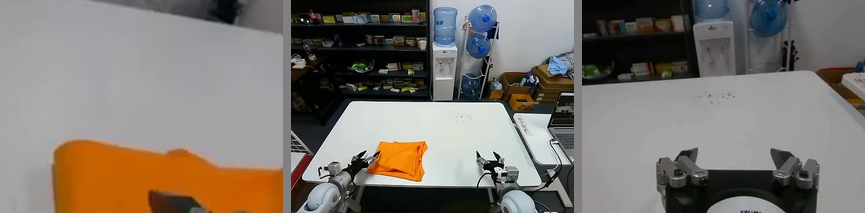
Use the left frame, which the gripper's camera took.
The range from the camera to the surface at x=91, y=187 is 0.283 meters.
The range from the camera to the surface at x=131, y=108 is 0.412 meters.
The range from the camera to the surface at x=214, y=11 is 2.041 meters.
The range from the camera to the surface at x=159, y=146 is 0.372 meters.
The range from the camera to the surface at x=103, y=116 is 0.382 meters.
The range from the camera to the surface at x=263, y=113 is 0.490 meters.
